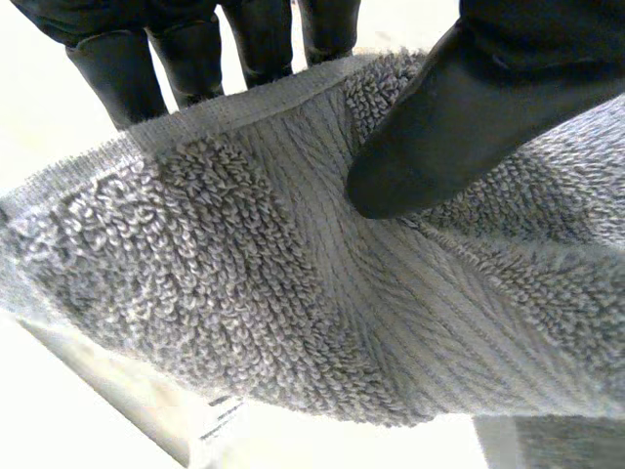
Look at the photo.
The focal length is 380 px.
Q: The surface at (102, 425) is how far from the camera? No need to be exact.
A: Around 0.51m.
Q: What depth does the camera see the surface at (16, 330) at? No need to be exact.
A: The surface at (16, 330) sits about 0.50m away.
Q: depth of the surface at (316, 452)
No need to be exact.
A: It's roughly 0.56m from the lens.
Q: What's the depth of the surface at (67, 343) in this frame? No need to be exact.
A: Roughly 0.52m from the viewpoint.
